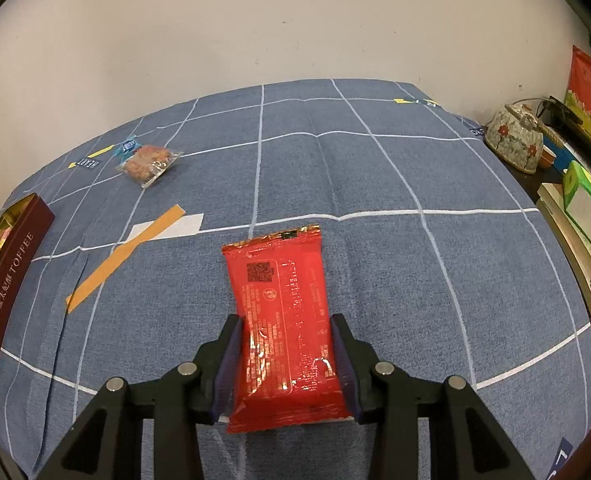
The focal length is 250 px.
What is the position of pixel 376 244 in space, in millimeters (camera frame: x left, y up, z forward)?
(-52, -2, 157)

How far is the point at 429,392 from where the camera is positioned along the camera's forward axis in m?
0.063

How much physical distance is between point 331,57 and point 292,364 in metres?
0.477

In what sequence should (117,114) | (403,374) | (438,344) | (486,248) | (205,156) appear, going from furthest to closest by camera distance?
(117,114), (205,156), (486,248), (438,344), (403,374)

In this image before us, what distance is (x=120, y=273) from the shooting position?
0.158m

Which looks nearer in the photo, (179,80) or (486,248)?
(486,248)

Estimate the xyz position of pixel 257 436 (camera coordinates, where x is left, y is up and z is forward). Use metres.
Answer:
(0.017, -0.092, 0.090)

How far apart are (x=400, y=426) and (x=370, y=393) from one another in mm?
18

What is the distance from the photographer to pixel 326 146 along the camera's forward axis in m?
0.237

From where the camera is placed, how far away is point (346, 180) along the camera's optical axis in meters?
0.200

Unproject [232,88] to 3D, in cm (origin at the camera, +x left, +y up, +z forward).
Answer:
(11.5, 29.0, 40.1)

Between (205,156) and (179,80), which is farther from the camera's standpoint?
(179,80)

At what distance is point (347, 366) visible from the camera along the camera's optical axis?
0.265 ft

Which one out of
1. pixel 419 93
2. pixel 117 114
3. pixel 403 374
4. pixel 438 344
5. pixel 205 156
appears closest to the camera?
pixel 403 374

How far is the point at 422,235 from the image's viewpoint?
0.159 metres

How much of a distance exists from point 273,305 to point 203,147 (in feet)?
0.735

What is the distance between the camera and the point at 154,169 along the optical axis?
0.219 meters

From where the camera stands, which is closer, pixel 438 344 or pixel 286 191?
pixel 438 344

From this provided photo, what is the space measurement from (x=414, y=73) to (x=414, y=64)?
0.020 meters

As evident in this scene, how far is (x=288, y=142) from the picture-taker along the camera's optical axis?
0.248 metres

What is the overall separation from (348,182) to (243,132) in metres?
0.153

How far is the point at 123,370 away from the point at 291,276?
0.393 feet

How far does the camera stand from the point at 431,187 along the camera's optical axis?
18.9 centimetres
